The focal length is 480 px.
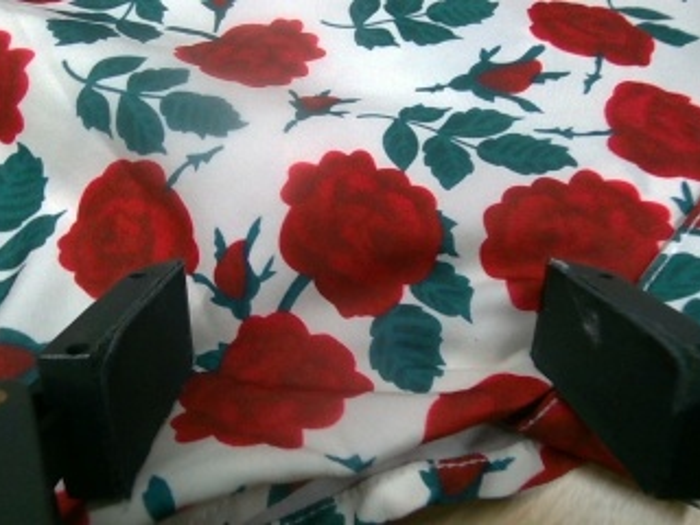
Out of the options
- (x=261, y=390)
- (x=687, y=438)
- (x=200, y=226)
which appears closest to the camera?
(x=687, y=438)

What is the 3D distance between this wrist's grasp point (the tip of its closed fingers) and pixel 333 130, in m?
0.039

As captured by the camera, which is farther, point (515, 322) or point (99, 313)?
point (515, 322)

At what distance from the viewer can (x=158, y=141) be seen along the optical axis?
111 mm

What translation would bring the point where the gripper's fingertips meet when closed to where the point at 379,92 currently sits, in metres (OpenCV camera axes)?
(0.006, -0.051, 0.011)

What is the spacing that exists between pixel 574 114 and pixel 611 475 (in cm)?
8.4

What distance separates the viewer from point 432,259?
95 mm

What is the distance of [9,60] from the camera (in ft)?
0.365

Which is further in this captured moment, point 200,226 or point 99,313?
point 200,226

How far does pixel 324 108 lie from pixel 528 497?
0.308 feet

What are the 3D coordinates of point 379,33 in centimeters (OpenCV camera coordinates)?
(0.8, -6.5, 13.5)

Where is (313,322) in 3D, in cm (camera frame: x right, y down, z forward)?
(-0.7, 1.1, 8.9)

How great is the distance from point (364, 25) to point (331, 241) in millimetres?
76

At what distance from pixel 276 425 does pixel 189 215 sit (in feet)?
0.172

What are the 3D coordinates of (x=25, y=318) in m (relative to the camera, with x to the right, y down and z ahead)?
(-0.064, 0.011, 0.088)

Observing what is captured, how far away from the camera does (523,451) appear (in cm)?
8.3

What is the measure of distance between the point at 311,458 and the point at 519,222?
0.195 feet

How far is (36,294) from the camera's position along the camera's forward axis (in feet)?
0.298

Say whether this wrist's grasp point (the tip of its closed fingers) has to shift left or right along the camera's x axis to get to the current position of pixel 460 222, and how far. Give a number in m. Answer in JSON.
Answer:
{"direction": "right", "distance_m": 0.020}

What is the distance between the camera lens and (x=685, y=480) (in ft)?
0.209

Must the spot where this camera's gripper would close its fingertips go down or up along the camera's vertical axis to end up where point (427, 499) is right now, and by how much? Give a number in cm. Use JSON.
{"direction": "down", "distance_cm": 3.2}

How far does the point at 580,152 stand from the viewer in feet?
0.377

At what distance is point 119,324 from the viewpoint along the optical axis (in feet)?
0.207

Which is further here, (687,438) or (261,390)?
(261,390)

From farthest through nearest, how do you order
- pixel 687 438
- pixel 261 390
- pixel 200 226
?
pixel 200 226
pixel 261 390
pixel 687 438

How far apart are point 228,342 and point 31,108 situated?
0.267 feet

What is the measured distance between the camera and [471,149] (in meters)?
0.105
